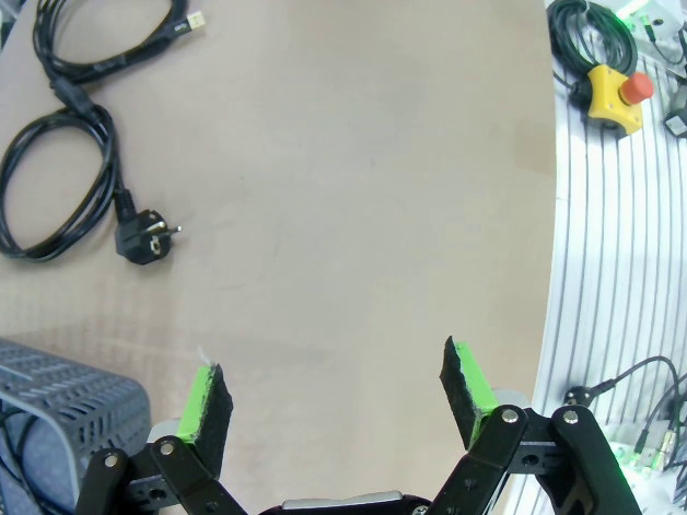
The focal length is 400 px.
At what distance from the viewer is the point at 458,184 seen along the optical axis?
0.973ft

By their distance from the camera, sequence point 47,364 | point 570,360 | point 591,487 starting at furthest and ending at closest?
point 570,360 → point 47,364 → point 591,487

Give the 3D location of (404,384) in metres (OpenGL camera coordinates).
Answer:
(0.046, -0.095, -0.285)

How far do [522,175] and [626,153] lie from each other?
0.32 m

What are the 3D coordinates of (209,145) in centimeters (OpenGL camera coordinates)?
(-10.5, 8.8, -29.1)

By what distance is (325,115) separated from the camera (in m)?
0.30

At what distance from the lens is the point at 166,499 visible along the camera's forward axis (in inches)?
3.21

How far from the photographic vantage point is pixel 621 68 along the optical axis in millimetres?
444

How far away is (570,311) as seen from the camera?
0.44 metres

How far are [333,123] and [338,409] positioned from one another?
0.716 feet

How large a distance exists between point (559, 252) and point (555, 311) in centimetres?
7.4

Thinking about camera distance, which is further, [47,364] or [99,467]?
[47,364]

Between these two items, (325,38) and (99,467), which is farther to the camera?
(325,38)

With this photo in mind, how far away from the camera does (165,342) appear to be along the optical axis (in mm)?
281

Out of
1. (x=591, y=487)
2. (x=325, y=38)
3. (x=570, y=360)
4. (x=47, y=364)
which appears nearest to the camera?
(x=591, y=487)

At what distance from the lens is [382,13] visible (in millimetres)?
305

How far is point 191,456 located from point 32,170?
13.75 inches

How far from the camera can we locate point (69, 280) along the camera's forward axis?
11.05 inches

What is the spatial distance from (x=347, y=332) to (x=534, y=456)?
0.671 ft

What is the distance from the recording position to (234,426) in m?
0.28

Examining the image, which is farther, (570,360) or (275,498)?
(570,360)

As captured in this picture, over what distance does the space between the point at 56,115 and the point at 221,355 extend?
26.1 centimetres

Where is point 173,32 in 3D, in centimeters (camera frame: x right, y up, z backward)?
(-14.5, 19.4, -28.0)
